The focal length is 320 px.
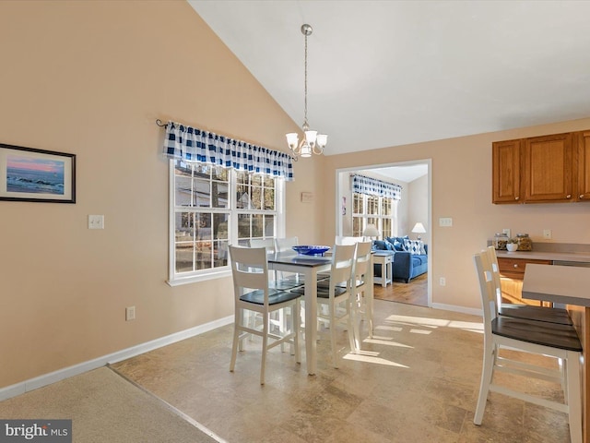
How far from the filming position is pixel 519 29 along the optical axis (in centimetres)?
283

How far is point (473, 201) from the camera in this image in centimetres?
415

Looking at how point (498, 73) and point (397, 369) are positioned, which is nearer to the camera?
point (397, 369)

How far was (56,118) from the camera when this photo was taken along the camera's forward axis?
8.00ft

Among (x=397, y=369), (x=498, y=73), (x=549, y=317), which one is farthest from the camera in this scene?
(x=498, y=73)

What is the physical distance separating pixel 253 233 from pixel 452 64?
3017mm

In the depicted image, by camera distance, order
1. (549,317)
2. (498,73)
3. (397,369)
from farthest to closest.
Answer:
1. (498,73)
2. (397,369)
3. (549,317)

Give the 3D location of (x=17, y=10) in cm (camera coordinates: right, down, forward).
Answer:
(-196, -149, 225)

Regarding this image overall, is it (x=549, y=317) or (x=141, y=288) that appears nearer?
(x=549, y=317)

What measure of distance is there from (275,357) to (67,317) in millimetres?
1719

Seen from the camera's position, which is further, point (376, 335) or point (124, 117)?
point (376, 335)

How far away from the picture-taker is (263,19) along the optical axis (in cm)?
341

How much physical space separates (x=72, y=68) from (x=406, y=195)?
901 centimetres

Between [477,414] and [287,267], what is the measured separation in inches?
63.4

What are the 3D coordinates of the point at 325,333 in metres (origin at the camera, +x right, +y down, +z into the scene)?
(0.32, 1.15, 3.26)

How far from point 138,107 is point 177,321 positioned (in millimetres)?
2130

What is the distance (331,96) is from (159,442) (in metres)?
4.04

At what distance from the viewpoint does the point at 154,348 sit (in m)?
3.06

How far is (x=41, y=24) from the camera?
2.36 metres

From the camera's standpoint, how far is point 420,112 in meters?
4.11

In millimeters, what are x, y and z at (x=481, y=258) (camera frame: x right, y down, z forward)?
(1140, 228, 1939)

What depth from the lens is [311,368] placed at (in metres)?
2.51

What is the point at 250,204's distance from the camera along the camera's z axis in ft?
13.9
